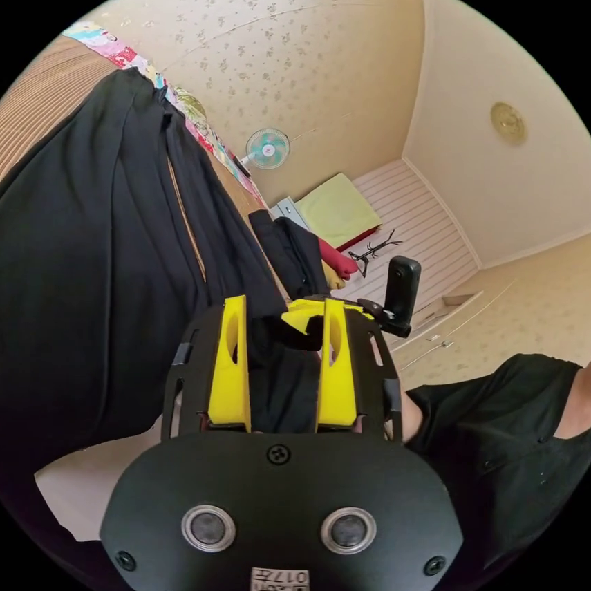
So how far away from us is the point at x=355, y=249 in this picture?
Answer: 2.45 metres
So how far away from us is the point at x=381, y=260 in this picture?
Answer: 2.41 metres
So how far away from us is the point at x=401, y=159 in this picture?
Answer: 2.35 metres
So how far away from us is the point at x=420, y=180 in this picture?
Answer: 2.29 metres
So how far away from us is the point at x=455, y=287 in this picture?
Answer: 2.17 metres
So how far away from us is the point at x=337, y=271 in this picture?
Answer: 0.84 metres
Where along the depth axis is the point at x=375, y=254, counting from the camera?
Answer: 2.41 metres
